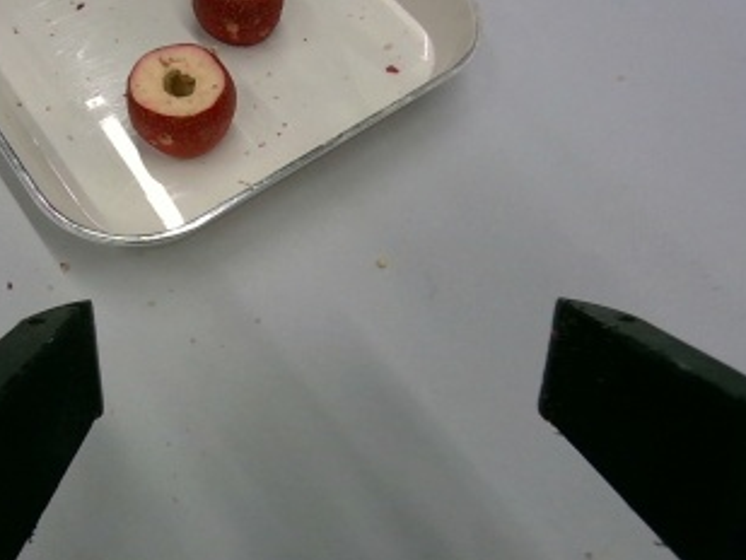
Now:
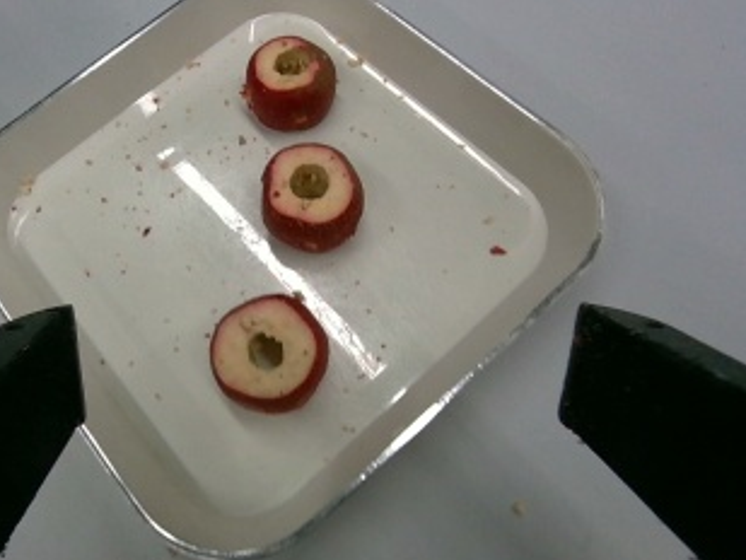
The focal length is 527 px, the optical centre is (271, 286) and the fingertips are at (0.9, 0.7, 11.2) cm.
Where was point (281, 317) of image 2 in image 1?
[197, 58]
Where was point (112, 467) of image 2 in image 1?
[22, 171]
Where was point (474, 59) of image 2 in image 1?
out of view
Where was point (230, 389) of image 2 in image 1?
[142, 108]
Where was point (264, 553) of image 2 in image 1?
[161, 242]
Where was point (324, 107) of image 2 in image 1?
out of view
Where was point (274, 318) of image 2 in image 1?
[190, 58]
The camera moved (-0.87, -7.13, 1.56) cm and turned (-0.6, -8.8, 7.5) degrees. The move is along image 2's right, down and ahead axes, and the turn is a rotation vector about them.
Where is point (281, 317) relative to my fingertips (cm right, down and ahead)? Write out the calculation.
In image 1: (197, 58)
Lens distortion: small
With the camera's turn undone = (197, 58) rotated by (0.6, 8.8, -7.5) degrees = (249, 61)
Shift in y = 61 − 317 = -256 px
Pixels from centre = 61 − 286 = -225 px
Depth = (focal length × move down − pixels from centre × move ahead) ÷ shift = (527 × (-7.13) − (-225) × 1.56) ÷ (-256) = (-3757.51 − (-351)) ÷ (-256) = -3406.51 ÷ (-256) = 13.3 cm
Right of the camera = (x − centre x) × depth ÷ focal length = (281 − 271) × 13.3 ÷ 527 = 0.3 cm
Down from the camera = (y − centre y) × depth ÷ focal length = (317 − 286) × 13.3 ÷ 527 = 0.8 cm
Offset = (right, down, depth) − fingertips = (0.3, 0.8, 13.3) − (0.9, 0.7, 11.2) = (-0.6, 0.1, 2.1) cm
Would closing now pinch that exact spot? no
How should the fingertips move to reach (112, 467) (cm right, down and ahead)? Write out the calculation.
In image 1: (22, 171)
Lens distortion: small
With the camera's turn undone = (22, 171) rotated by (0.6, 8.8, -7.5) degrees = (102, 199)
Shift in y = 199 − 467 = -268 px
Pixels from centre = 199 − 286 = -87 px
Depth = (focal length × move down − pixels from centre × move ahead) ÷ shift = (527 × (-7.13) − (-87) × 1.56) ÷ (-268) = (-3757.51 − (-135.72)) ÷ (-268) = -3621.79 ÷ (-268) = 13.5 cm
Right of the camera = (x − centre x) × depth ÷ focal length = (112 − 271) × 13.5 ÷ 527 = -4.1 cm
Down from the camera = (y − centre y) × depth ÷ focal length = (467 − 286) × 13.5 ÷ 527 = 4.6 cm
Offset = (right, down, depth) − fingertips = (-4.1, 4.6, 13.5) − (0.9, 0.7, 11.2) = (-5.0, 3.9, 2.3) cm
Would closing now pinch that exact spot? no
